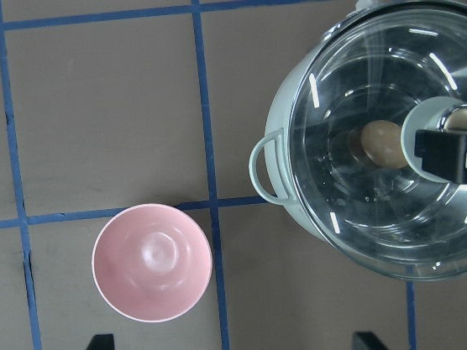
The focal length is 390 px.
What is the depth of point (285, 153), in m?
0.358
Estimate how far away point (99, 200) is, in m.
0.482
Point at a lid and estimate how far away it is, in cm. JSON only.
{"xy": [396, 56], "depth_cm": 39.8}
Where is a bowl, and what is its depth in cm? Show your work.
Pixel: (152, 262)
Edge pixels: (91, 263), (212, 263)
Apparent span = 212 - 91 = 121 px
Physical span ~ 13.4 cm
Distance = focal length * physical span / apparent span = 390 * 13.4 / 121 = 43.2 cm
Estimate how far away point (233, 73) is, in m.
0.472
